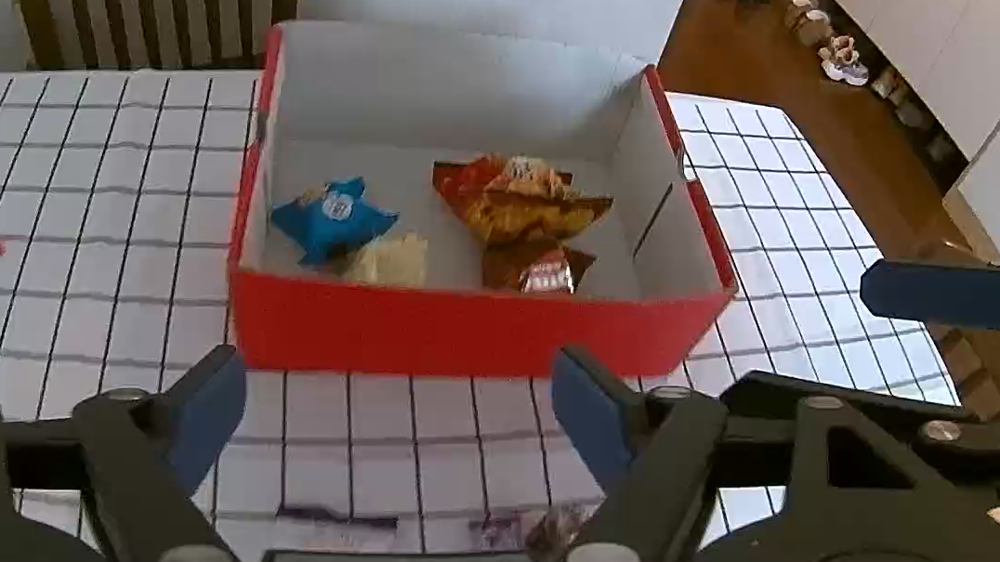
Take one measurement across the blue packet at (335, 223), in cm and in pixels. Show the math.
Actual span ≈ 4.2 cm
Endpoints: (321, 194), (351, 253)
Apparent span = √((351 - 321)² + (253 - 194)²) = 66 px
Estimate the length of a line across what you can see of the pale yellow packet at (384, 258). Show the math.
Actual span ≈ 4.6 cm
Endpoints: (353, 256), (427, 261)
Apparent span = √((427 - 353)² + (261 - 256)²) = 74 px
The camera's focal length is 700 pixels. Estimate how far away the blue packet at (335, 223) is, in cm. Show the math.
Depth = focal length × actual span / apparent span = 700 × 4.2 / 66 = 44.5 cm
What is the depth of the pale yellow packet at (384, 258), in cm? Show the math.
Depth = focal length × actual span / apparent span = 700 × 4.6 / 74 = 43.5 cm
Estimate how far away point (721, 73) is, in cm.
212.2
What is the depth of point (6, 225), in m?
0.455
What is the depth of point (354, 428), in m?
0.393
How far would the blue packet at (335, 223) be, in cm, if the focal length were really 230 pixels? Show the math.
Depth = focal length × actual span / apparent span = 230 × 4.2 / 66 = 14.6 cm
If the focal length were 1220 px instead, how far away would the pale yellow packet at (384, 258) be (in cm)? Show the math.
Depth = focal length × actual span / apparent span = 1220 × 4.6 / 74 = 75.8 cm
